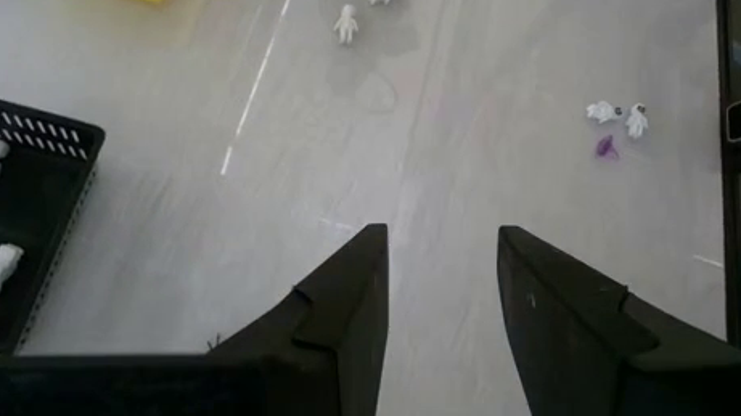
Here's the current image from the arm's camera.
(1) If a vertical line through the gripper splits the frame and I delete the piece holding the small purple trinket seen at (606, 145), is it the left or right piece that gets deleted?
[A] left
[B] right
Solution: B
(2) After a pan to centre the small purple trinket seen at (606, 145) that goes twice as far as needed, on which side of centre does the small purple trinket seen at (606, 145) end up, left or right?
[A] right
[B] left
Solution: B
